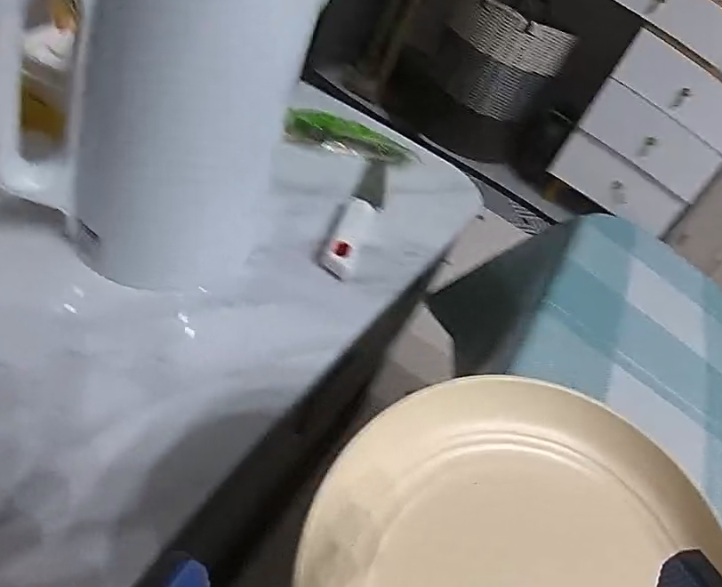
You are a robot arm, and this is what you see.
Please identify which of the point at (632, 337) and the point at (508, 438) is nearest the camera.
That would be the point at (508, 438).
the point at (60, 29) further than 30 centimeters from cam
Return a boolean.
True
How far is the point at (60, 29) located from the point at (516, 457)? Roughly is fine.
Roughly 61 centimeters in a straight line.
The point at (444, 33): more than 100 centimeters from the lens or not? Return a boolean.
True
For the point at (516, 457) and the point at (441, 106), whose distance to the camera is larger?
I think the point at (441, 106).
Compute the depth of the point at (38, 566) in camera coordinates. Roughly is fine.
Looks like 20 centimeters.
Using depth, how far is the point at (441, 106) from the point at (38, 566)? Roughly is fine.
About 142 centimeters, straight-line.
